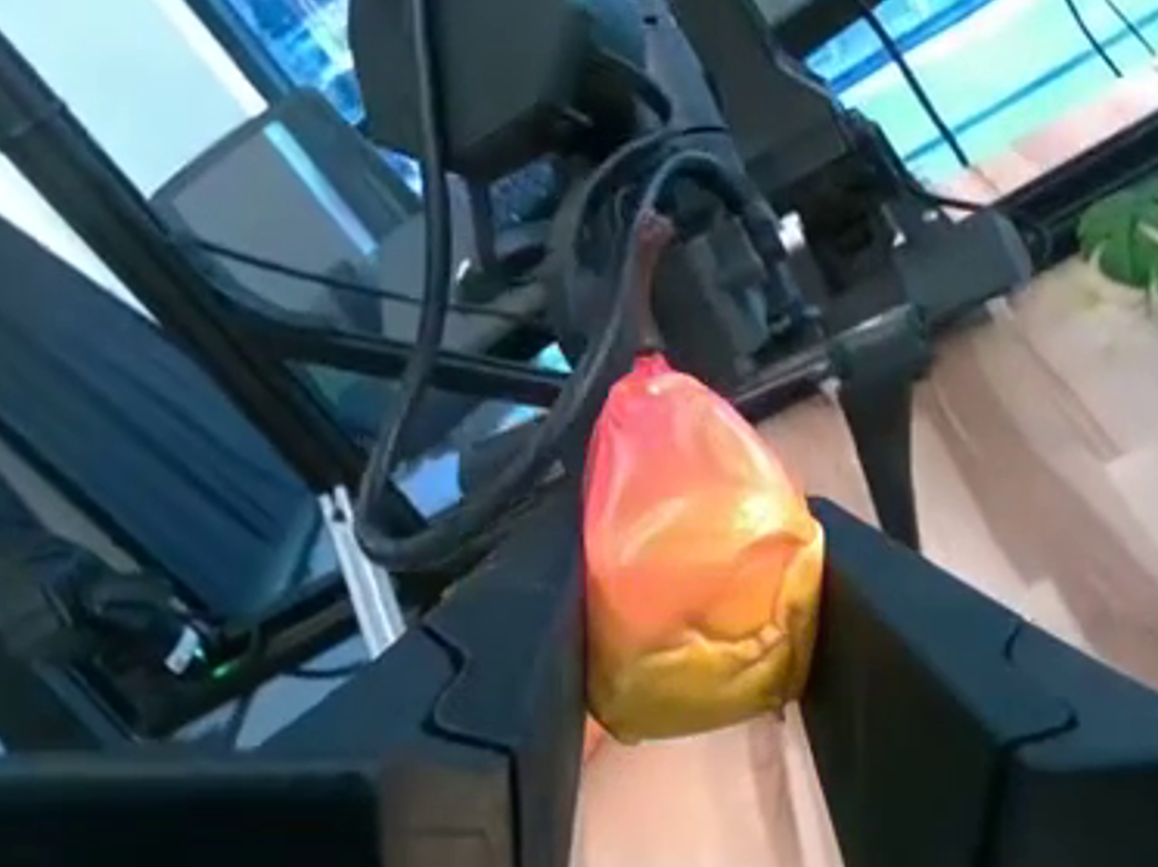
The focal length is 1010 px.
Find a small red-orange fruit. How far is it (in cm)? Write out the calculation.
Position in the image: (690, 557)
Opposite edges: (585, 550), (824, 541)
Size in the image = sqrt((824 - 585)^2 + (550 - 541)^2) = 239 px
True size: about 2.2 cm
Distance = focal length * true size / size in the image = 1010 * 2.2 / 239 = 9.3 cm
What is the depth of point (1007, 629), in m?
0.073
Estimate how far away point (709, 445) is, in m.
0.101
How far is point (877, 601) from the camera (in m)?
0.079
